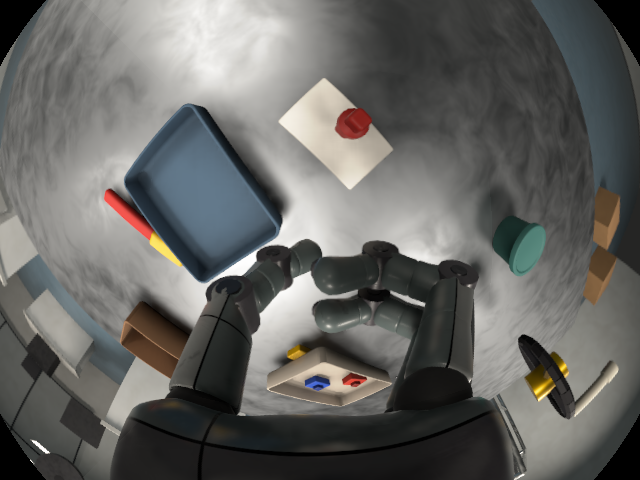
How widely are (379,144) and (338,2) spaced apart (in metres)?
0.149

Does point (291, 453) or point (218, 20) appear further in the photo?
point (218, 20)

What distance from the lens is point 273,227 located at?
0.201 meters

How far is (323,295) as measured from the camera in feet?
0.806

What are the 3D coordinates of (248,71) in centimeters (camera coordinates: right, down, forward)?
(-6.2, -14.5, 14.3)

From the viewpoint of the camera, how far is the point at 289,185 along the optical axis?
0.626ft

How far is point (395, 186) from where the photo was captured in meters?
0.195

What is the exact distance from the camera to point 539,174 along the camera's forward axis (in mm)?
186

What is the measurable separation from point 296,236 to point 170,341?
24.1 centimetres

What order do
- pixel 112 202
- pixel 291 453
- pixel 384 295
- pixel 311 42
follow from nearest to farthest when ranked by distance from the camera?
pixel 291 453
pixel 384 295
pixel 311 42
pixel 112 202

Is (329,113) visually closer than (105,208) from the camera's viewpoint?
Yes

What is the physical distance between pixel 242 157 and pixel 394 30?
7.41 inches

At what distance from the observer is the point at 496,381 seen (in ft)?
1.593

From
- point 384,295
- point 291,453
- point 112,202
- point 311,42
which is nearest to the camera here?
point 291,453

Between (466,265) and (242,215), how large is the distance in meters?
0.184

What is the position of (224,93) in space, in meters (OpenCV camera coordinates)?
(-0.084, -0.129, 0.150)

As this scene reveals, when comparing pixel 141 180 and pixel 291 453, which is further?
pixel 141 180

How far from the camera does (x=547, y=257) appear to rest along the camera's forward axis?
0.251m

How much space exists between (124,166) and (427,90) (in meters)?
0.323

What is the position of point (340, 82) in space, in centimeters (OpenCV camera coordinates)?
(1.7, -13.4, 15.3)

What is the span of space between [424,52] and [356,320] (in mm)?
232

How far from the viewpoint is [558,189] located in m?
0.195

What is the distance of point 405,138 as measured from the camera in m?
0.175
